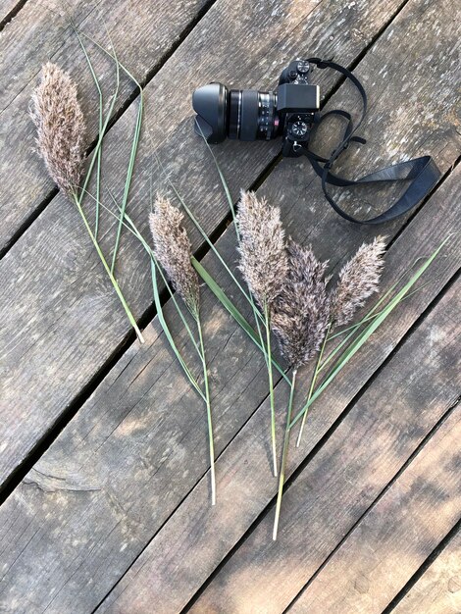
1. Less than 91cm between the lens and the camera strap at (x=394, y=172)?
no
